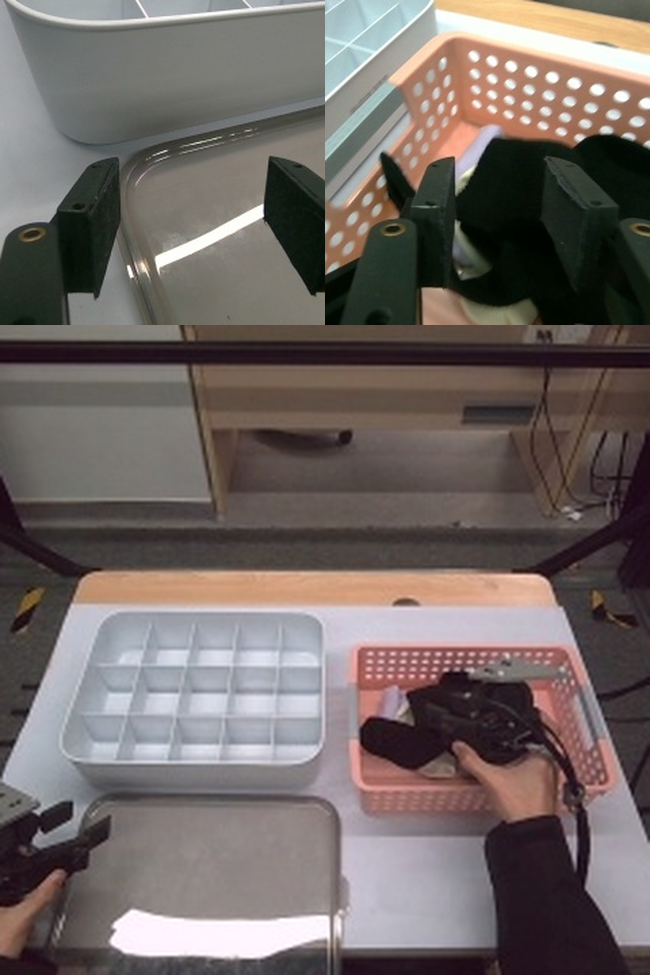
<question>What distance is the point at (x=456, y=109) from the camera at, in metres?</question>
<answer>0.254 metres</answer>
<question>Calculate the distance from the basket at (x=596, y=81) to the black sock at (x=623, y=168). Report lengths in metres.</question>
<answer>0.064 metres</answer>
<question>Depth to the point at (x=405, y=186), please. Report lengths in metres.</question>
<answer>0.194 metres</answer>
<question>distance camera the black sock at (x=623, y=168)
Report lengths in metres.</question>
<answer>0.207 metres</answer>
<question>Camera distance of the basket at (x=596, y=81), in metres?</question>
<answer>0.186 metres</answer>
